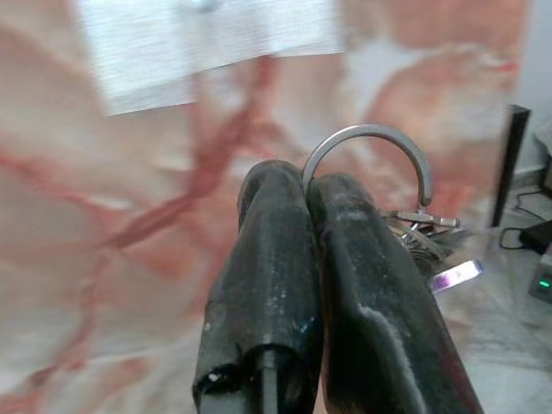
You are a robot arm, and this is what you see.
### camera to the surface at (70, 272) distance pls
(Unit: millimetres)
~177 mm

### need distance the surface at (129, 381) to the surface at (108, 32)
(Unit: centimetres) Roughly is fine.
~17 cm

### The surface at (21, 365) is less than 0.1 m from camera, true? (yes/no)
No

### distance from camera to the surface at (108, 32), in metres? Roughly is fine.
~0.14 m

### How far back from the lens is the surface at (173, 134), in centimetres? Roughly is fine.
~17 cm

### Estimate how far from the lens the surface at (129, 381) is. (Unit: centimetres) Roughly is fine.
~22 cm

